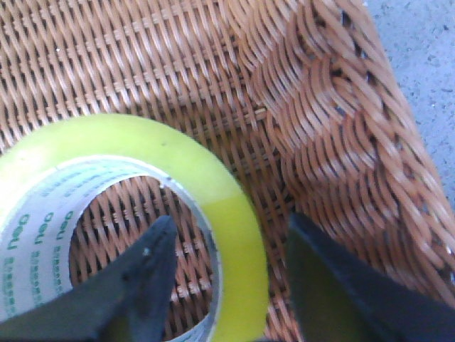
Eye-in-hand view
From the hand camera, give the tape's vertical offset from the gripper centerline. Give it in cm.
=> up by 2.5 cm
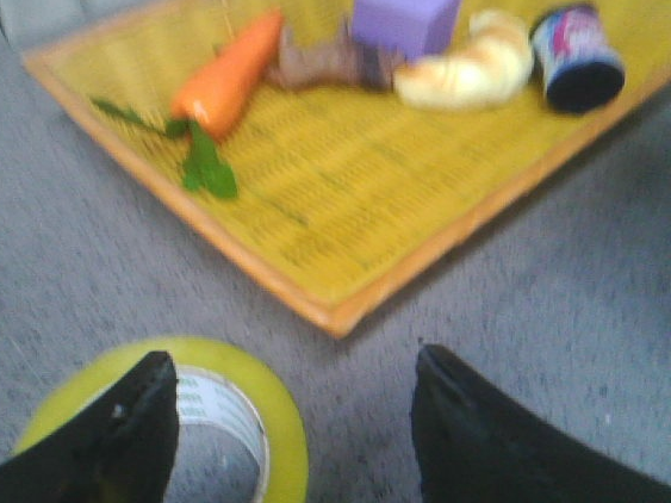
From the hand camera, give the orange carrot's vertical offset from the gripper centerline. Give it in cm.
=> up by 3.2 cm
